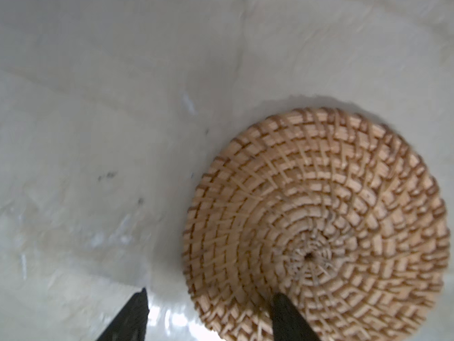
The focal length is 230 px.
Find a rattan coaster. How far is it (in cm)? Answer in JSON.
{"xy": [315, 227], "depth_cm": 9.2}
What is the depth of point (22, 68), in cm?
9.7
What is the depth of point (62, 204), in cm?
10.2
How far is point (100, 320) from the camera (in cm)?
10.7
